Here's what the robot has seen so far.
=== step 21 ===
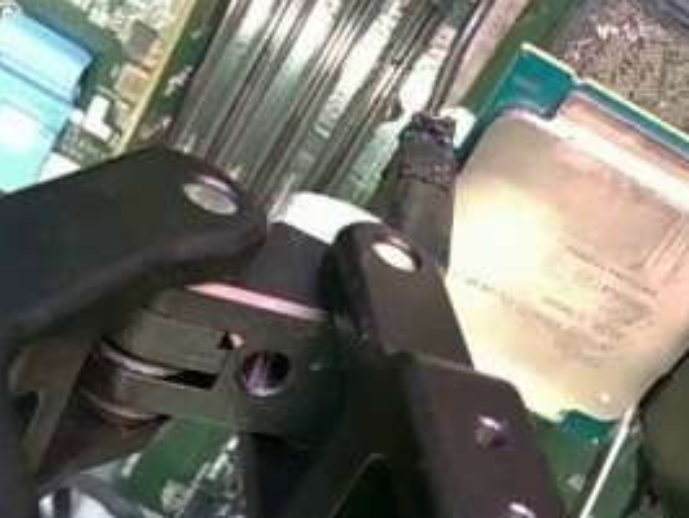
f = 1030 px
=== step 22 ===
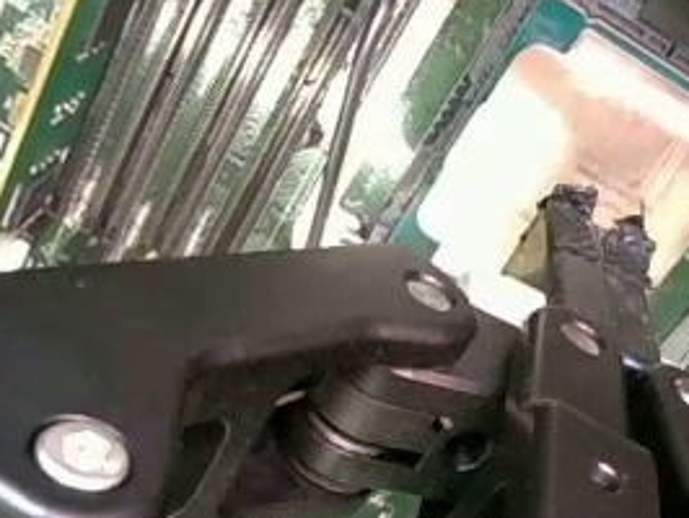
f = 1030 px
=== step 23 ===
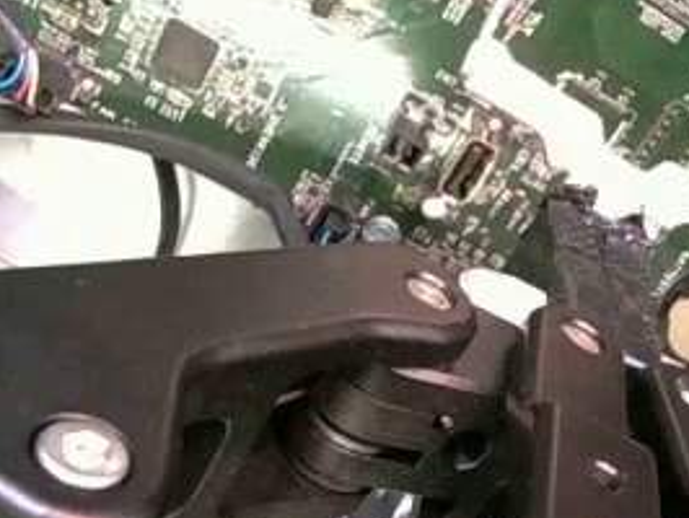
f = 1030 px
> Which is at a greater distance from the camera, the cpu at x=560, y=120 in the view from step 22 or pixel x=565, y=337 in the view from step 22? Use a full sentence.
Given the cpu at x=560, y=120 in the view from step 22 and pixel x=565, y=337 in the view from step 22, the farther one from the lens is the cpu at x=560, y=120 in the view from step 22.
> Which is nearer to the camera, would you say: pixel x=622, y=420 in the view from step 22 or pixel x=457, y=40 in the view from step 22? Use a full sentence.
Of the two, pixel x=622, y=420 in the view from step 22 and pixel x=457, y=40 in the view from step 22, the one nearest the camera is pixel x=622, y=420 in the view from step 22.
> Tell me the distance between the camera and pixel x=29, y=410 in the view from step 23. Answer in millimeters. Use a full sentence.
From where the picture was taken, pixel x=29, y=410 in the view from step 23 is about 74mm away.
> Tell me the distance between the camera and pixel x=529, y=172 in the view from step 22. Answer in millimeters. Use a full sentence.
Pixel x=529, y=172 in the view from step 22 is at a depth of 169mm.
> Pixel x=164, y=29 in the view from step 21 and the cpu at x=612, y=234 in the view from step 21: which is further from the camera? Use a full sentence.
In terms of distance to the camera, between pixel x=164, y=29 in the view from step 21 and the cpu at x=612, y=234 in the view from step 21 the larger belongs to pixel x=164, y=29 in the view from step 21.
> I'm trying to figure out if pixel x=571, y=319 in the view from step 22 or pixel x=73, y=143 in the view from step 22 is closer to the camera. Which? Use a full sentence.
The nearer to the camera, of pixel x=571, y=319 in the view from step 22 and pixel x=73, y=143 in the view from step 22, is pixel x=571, y=319 in the view from step 22.
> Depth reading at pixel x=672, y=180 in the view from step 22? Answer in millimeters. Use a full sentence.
Pixel x=672, y=180 in the view from step 22 has a depth from the camera of 165mm.
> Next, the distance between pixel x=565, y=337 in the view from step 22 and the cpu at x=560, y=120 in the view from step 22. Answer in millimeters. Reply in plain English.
Straight-line distance, pixel x=565, y=337 in the view from step 22 to the cpu at x=560, y=120 in the view from step 22: 56mm.
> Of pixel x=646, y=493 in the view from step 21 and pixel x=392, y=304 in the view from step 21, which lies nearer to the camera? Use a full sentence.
Looking at pixel x=646, y=493 in the view from step 21 and pixel x=392, y=304 in the view from step 21, what sits nearer the lens is pixel x=392, y=304 in the view from step 21.
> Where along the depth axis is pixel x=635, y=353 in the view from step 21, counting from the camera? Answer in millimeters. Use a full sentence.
The distance from the camera to pixel x=635, y=353 in the view from step 21 comes out to 149mm.
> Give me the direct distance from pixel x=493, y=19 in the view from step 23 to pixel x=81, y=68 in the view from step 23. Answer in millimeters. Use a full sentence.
From pixel x=493, y=19 in the view from step 23 to pixel x=81, y=68 in the view from step 23 it is 83mm.
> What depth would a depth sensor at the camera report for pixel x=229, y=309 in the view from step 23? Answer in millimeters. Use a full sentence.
The distance from the camera to pixel x=229, y=309 in the view from step 23 comes out to 97mm.
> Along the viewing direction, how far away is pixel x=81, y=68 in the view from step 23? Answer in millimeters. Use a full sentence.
The z-distance from the camera to pixel x=81, y=68 in the view from step 23 is 217mm.
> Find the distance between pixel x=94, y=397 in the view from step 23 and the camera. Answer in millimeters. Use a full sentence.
The camera is separated from pixel x=94, y=397 in the view from step 23 by 79mm.
